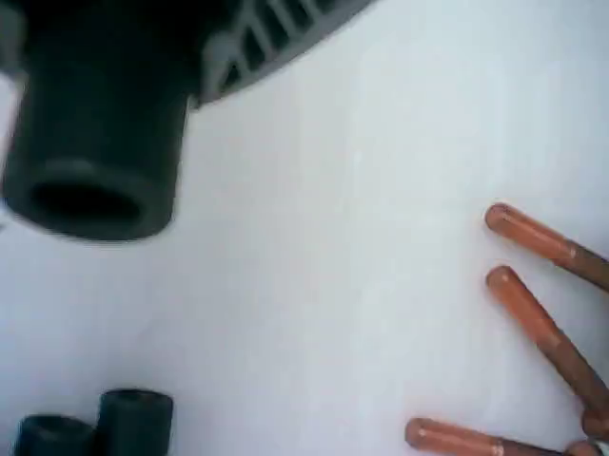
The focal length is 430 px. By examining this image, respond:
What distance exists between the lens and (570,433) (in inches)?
7.98

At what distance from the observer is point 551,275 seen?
0.694 ft

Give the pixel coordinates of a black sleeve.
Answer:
[91, 161]

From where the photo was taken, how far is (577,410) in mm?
203

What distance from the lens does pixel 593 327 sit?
0.678 ft

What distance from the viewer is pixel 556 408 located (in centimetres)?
20.5

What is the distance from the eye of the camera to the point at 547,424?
0.205 meters
